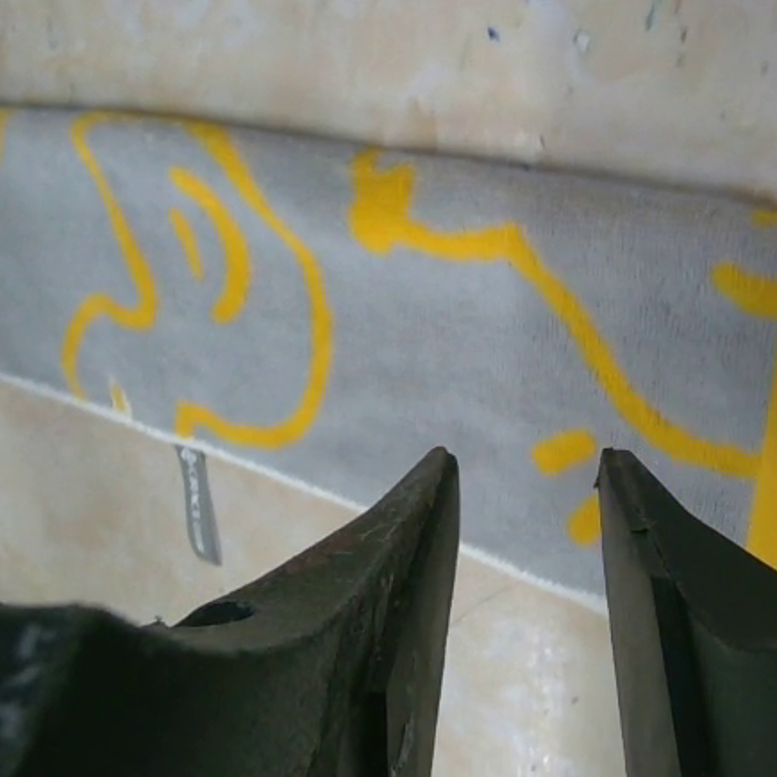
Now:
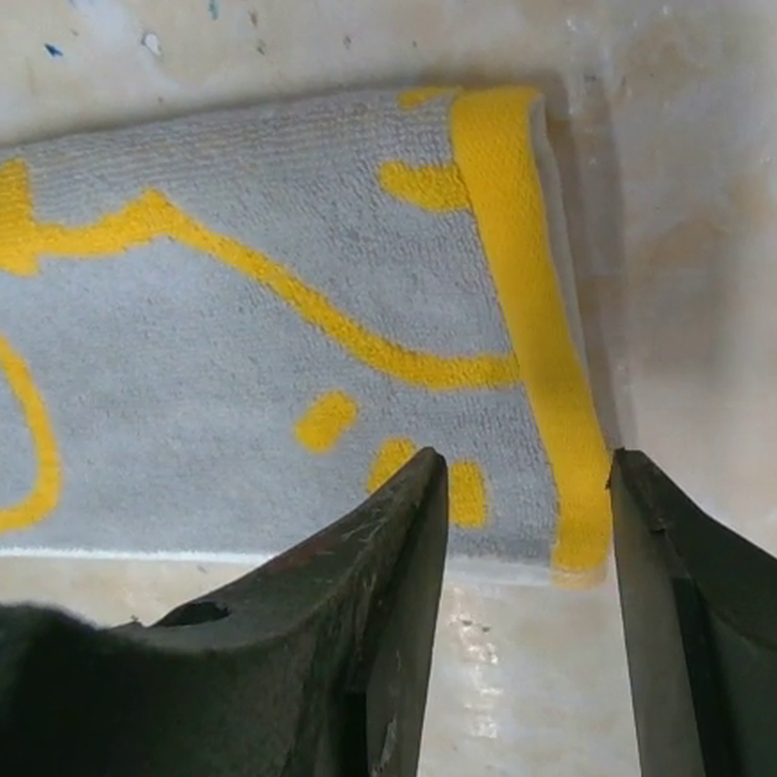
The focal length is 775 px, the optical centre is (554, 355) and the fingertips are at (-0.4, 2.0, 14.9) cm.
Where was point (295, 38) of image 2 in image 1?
[715, 59]
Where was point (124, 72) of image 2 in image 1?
[547, 61]
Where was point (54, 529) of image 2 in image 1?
[289, 458]
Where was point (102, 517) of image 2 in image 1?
[332, 462]
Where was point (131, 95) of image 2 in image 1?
[545, 82]
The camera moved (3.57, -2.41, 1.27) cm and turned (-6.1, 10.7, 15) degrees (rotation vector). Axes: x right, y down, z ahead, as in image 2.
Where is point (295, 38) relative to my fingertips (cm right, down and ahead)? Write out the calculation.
Same point in image 1: (715, 59)
Lens distortion: small
Corrected for the turn = (715, 59) rotated by (6.1, -10.7, -15) degrees = (478, -49)
Disparity in x = 478 - 295 = 183 px
Pixels from centre = 478 - 554 = -76 px
Depth = (focal length * move right - pixels from centre * move ahead) / disparity = (775 * 3.57 - (-76) * 1.27) / 183 = (2766.75 - (-96.52)) / 183 = 2863.27 / 183 = 15.6 cm
Right of the camera = (x - centre x) * depth / focal length = (295 - 554) * 15.6 / 775 = -5.2 cm
Down from the camera = (y - centre y) * depth / focal length = (38 - 355) * 15.6 / 775 = -6.4 cm
Offset = (right, down, depth) - fingertips = (-5.2, -6.4, 15.6) - (-0.4, 2.0, 14.9) = (-4.8, -8.4, 0.7) cm
Is that point where the fingertips would close? no
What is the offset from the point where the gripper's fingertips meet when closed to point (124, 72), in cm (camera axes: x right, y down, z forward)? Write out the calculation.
Same point in image 1: (547, 61)
Lens distortion: small
Corrected for the turn = (547, 61) rotated by (6.1, -10.7, -15) degrees = (304, -15)
Disparity in x = 304 - 124 = 180 px
Pixels from centre = 304 - 554 = -250 px
Depth = (focal length * move right - pixels from centre * move ahead) / disparity = (775 * 3.57 - (-250) * 1.27) / 180 = (2766.75 - (-317.5)) / 180 = 3084.25 / 180 = 17.1 cm
Right of the camera ≈ -9.6 cm
Down from the camera ≈ -6.4 cm
Offset = (right, down, depth) - fingertips = (-9.6, -6.4, 17.1) - (-0.4, 2.0, 14.9) = (-9.2, -8.4, 2.2) cm
Is that point where the fingertips would close? no
